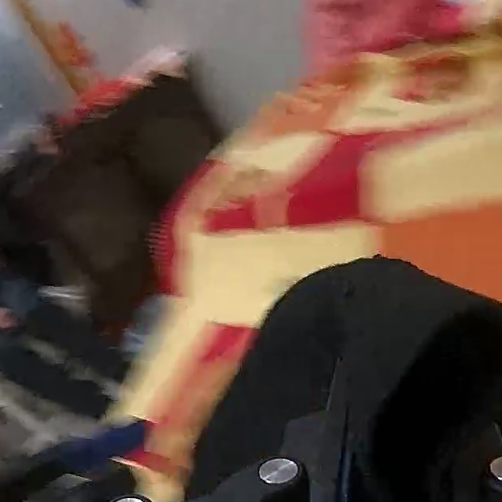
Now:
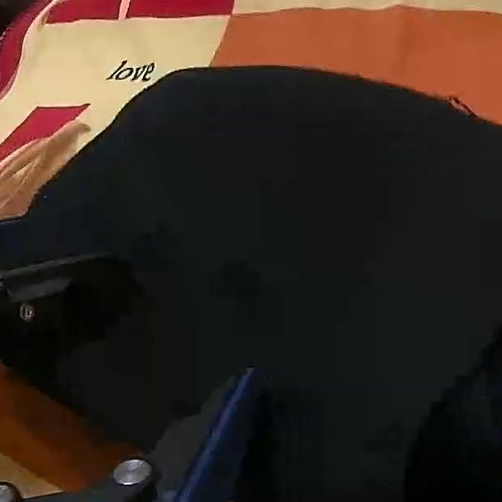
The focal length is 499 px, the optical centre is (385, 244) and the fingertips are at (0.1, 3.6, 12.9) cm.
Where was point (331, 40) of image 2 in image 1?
[472, 238]
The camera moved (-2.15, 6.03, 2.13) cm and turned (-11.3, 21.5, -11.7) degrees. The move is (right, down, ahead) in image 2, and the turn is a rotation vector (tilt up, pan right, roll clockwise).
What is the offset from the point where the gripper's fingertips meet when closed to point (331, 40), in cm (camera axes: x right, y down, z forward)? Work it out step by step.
Match in image 1: (472, 238)
Lens distortion: too large to triangulate
Depth ~ 28.8 cm
Right of the camera ~ -3.4 cm
Down from the camera ~ -12.6 cm
Offset = (right, down, depth) - fingertips = (-3.4, -12.6, 28.8) - (0.1, 3.6, 12.9) = (-3.5, -16.2, 15.9) cm
Between the fingers? no
